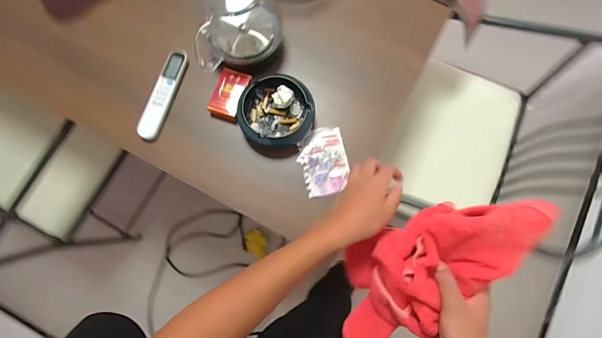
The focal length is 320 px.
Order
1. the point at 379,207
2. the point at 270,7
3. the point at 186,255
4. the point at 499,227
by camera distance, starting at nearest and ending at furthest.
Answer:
1. the point at 499,227
2. the point at 379,207
3. the point at 270,7
4. the point at 186,255

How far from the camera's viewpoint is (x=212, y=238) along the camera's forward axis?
130.4cm

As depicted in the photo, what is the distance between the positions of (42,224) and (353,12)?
87.7 cm

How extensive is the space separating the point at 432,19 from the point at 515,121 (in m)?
0.44

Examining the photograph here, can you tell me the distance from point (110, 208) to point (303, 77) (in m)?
0.82

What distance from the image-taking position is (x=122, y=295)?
1268mm

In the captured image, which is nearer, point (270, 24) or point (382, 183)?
point (382, 183)

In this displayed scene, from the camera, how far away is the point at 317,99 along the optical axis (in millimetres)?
733

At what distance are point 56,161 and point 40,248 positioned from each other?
0.29m

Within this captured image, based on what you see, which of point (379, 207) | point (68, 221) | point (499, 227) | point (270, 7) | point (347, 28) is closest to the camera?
point (499, 227)

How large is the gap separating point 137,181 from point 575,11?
2.48 m

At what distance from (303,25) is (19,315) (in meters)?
1.14

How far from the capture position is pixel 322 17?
69.6 centimetres

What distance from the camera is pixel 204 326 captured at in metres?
0.31

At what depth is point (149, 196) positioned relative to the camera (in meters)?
1.19

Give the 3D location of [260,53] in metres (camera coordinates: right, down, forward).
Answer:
(-0.074, -0.211, 0.590)

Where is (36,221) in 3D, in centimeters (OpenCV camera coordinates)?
(-61.5, 12.3, 74.7)

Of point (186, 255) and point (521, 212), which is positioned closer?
point (521, 212)

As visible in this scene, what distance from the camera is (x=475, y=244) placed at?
357 mm

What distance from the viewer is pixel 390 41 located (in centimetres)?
73.1

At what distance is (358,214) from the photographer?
39.8cm

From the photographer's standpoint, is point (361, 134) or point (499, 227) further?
point (361, 134)

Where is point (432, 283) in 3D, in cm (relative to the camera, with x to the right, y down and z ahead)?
(15.4, 13.5, 37.7)
